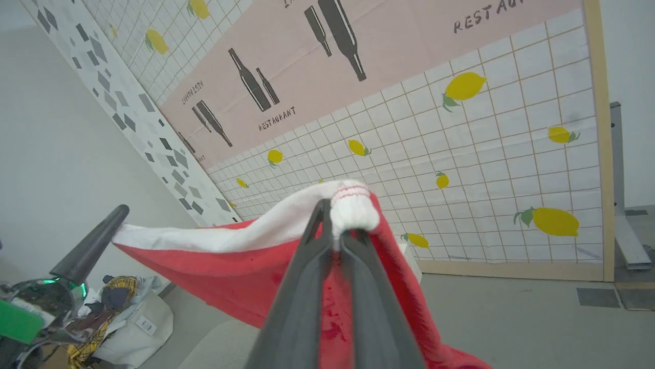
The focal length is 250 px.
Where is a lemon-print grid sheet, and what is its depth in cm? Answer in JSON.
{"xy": [485, 186], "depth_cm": 58.1}
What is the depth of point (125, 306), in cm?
122.5
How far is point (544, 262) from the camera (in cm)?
61.6
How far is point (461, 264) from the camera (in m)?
0.748
